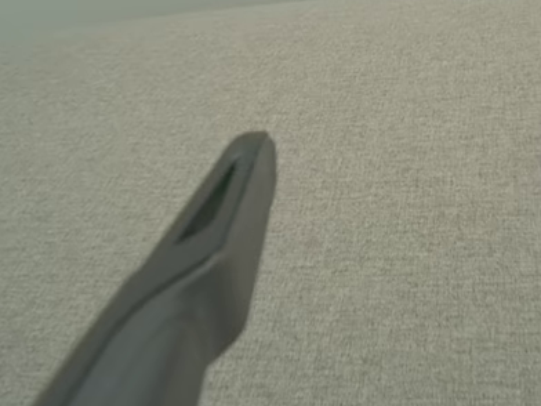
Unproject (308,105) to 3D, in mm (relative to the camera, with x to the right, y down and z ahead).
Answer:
(20, -51, 358)

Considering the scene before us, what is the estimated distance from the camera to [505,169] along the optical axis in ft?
0.913

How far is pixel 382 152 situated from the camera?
0.310 meters

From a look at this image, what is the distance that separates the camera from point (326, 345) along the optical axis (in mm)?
244

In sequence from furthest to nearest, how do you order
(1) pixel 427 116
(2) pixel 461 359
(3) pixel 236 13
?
(3) pixel 236 13 → (1) pixel 427 116 → (2) pixel 461 359

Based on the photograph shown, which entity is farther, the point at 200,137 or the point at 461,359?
the point at 200,137

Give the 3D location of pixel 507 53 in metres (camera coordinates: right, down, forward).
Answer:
(0.127, -0.079, 0.349)

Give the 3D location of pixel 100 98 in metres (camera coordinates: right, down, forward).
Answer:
(-0.101, -0.064, 0.430)

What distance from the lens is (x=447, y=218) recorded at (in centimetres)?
26.7

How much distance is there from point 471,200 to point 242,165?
18.9 cm

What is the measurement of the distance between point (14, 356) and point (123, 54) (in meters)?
0.256

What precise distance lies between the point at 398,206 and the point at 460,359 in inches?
2.95

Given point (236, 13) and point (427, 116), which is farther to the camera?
point (236, 13)

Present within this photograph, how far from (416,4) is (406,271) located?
250mm

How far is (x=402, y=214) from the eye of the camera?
277 millimetres

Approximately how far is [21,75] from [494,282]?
0.382m

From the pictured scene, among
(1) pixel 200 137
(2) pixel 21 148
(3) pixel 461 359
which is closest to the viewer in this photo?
(3) pixel 461 359

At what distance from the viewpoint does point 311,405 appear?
9.11 inches

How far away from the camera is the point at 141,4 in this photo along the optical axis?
87.9cm

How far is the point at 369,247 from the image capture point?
0.269m

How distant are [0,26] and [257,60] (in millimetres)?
666

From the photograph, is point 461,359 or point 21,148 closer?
point 461,359

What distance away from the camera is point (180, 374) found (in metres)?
0.077
